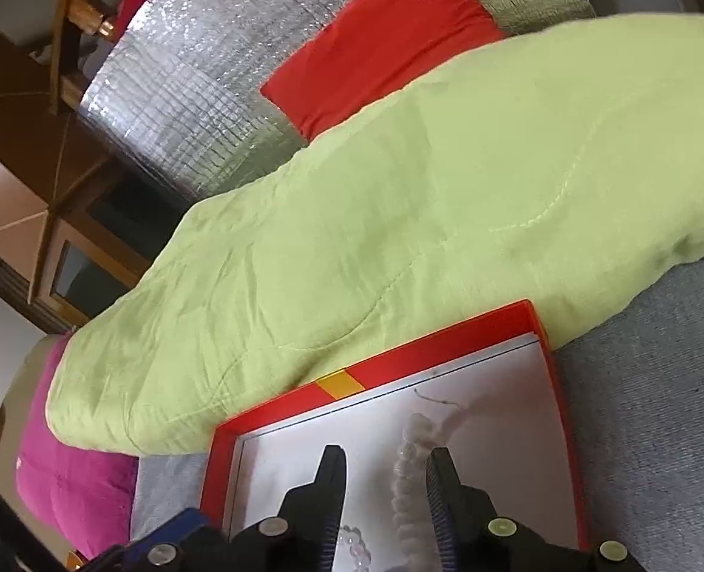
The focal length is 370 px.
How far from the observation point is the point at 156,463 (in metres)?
0.403

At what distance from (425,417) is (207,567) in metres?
0.144

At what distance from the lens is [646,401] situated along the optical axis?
117 millimetres

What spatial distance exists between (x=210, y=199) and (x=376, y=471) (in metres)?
0.551

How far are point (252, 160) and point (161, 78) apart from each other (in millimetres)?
300

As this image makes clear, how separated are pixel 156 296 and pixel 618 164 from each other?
0.511 meters

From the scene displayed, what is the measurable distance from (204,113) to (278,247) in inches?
25.50

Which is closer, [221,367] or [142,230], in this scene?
[221,367]

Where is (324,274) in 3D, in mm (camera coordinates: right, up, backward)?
(-17, 7, -230)

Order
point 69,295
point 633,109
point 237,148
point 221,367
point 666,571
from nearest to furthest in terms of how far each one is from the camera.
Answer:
point 666,571
point 633,109
point 221,367
point 237,148
point 69,295

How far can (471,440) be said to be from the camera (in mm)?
157

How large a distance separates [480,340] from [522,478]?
7.0 centimetres

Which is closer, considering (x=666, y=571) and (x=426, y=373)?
(x=666, y=571)

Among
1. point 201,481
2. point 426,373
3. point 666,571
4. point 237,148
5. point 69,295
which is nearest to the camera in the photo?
point 666,571

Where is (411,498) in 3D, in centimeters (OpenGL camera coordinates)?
(2.8, -10.2, -15.8)

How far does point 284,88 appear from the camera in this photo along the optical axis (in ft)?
2.079

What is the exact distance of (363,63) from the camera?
1.778ft

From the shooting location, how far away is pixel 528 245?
16.4 centimetres

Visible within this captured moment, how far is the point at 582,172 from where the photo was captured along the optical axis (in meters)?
0.146

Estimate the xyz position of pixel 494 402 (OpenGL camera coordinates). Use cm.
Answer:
(6.8, -5.4, -16.2)

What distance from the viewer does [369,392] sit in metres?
0.217

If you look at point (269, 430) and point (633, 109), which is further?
point (269, 430)

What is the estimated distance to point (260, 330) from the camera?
9.73 inches
